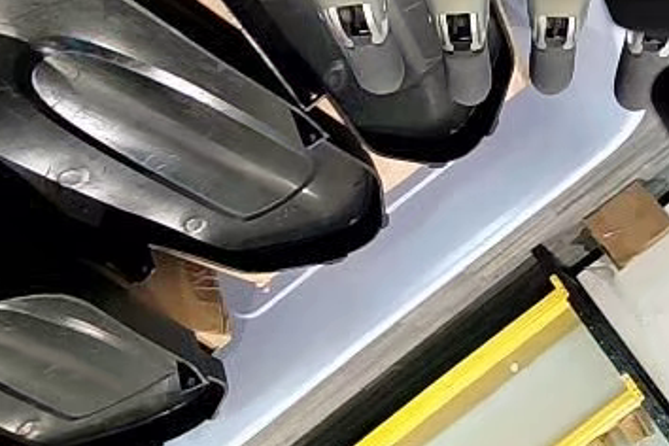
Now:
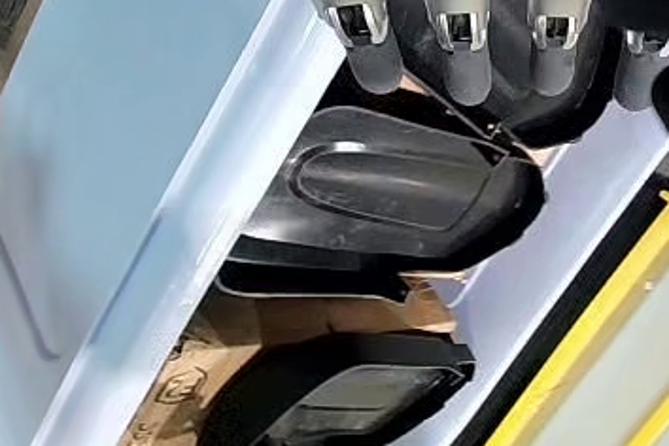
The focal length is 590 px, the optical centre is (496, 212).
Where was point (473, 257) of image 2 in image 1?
[271, 262]
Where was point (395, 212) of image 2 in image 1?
[176, 171]
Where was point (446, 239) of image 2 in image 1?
[244, 230]
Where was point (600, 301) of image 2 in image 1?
[459, 369]
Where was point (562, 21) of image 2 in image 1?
on the gripper
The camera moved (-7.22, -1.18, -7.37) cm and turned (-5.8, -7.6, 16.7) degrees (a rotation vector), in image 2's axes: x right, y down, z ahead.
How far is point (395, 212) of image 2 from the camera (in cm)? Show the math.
Match in image 1: (176, 171)
Lens distortion: small
With the camera's turn undone = (176, 171) rotated by (5.8, 7.6, -16.7) degrees = (262, 194)
Shift in x = 262 - 395 = -133 px
Pixels from centre = 262 - 496 = -234 px
Depth = (focal length * move right - pixels from centre * move ahead) / shift = (590 * (-7.22) - (-234) * (-7.37)) / (-133) = (-4259.8 - 1724.58) / (-133) = -5984.38 / (-133) = 45.0 cm
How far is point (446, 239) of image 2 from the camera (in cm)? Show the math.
Match in image 1: (244, 230)
Lens distortion: small
With the camera's turn undone = (244, 230) rotated by (5.8, 7.6, -16.7) degrees = (338, 229)
Shift in x = 338 - 446 = -108 px
Pixels from centre = 338 - 496 = -158 px
Depth = (focal length * move right - pixels from centre * move ahead) / shift = (590 * (-7.22) - (-158) * (-7.37)) / (-108) = (-4259.8 - 1164.46) / (-108) = -5424.26 / (-108) = 50.2 cm
